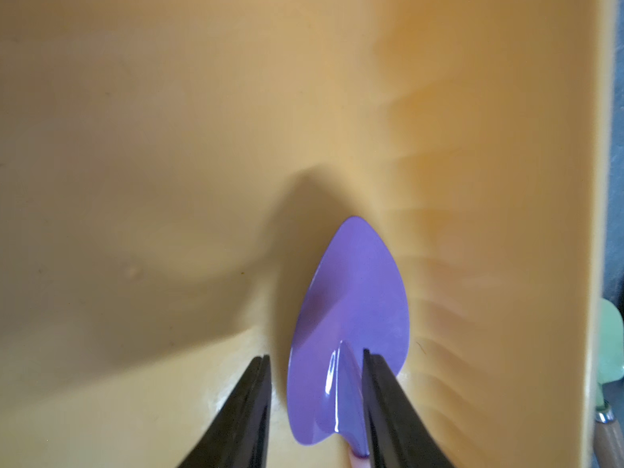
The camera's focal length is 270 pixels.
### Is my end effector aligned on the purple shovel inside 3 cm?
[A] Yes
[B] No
[A]

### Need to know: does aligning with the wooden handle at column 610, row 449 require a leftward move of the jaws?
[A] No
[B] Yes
[A]

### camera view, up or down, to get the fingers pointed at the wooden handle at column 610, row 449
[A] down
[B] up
[A]

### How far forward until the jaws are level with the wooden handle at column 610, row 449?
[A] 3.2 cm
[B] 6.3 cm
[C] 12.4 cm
[B]

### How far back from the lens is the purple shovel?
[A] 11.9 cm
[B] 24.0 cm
[A]

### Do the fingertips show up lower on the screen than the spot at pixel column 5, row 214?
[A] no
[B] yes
[B]

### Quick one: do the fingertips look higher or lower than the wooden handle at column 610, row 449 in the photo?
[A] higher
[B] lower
[A]

